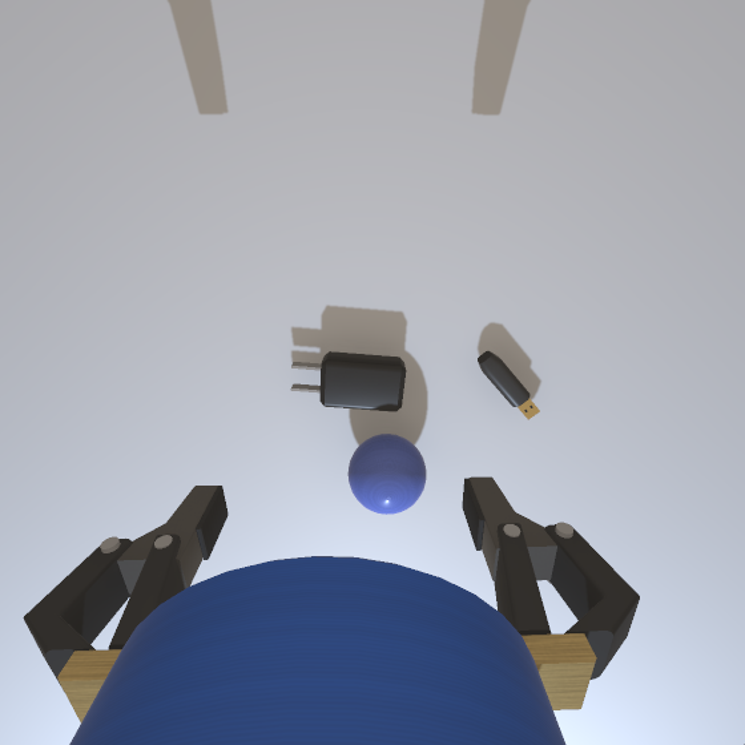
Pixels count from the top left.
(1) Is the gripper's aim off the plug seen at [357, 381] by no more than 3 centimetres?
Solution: Yep.
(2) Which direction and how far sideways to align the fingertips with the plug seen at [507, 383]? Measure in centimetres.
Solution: 8.2 centimetres to the right.
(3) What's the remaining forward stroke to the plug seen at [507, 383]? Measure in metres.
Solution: 0.073 metres.
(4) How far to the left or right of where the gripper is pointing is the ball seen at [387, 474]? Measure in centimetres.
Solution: 1.8 centimetres to the right.
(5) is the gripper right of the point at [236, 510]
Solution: Yep.
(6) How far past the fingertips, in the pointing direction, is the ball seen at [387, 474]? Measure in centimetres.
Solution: 4.7 centimetres.
